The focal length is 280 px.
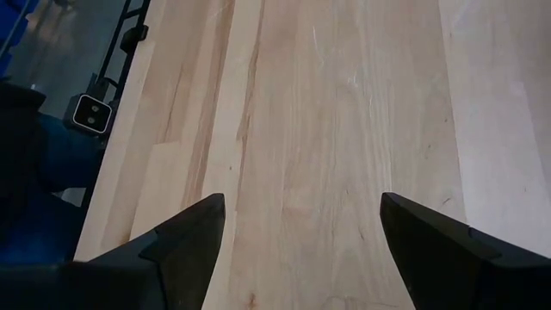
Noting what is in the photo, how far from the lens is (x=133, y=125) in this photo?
38.2 cm

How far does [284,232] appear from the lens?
0.244m

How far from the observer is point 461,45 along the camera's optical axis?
23.4 cm

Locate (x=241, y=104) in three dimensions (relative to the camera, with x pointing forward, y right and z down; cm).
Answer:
(31.4, -3.9, -5.8)

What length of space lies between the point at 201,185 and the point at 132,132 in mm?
156

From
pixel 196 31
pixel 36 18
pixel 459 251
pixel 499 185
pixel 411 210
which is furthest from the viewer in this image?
pixel 36 18

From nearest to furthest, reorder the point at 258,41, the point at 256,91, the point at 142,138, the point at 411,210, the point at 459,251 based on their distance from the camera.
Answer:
1. the point at 459,251
2. the point at 411,210
3. the point at 256,91
4. the point at 258,41
5. the point at 142,138

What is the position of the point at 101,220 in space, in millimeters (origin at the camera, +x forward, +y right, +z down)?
(347, -220, 81)

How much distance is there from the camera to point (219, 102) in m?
0.328

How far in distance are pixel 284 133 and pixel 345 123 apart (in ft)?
0.197

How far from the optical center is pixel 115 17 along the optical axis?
241.5 centimetres

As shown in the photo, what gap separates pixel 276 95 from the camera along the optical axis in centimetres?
29.7

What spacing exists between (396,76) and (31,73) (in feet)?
11.975

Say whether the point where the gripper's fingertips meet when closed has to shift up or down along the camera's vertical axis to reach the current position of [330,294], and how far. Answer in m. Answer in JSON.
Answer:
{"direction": "down", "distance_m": 0.088}

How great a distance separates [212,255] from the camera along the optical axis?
0.301 ft

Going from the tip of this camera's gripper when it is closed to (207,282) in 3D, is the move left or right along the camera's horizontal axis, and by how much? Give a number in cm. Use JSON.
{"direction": "left", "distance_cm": 3.3}

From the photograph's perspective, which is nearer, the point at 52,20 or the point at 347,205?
the point at 347,205

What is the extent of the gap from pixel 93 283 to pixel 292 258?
0.208m

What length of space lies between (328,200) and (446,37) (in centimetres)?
17.6

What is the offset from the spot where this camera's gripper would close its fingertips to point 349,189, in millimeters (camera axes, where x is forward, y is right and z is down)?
(124, 51, 9)

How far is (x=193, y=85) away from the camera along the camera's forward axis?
1.172 feet

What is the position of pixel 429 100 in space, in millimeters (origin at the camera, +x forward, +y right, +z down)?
(230, 127, -47)

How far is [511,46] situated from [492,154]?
9.1 cm

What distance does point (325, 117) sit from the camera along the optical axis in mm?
264

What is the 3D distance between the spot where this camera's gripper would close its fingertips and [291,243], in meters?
0.141

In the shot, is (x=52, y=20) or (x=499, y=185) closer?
(x=499, y=185)

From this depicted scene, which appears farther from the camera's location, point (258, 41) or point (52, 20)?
point (52, 20)
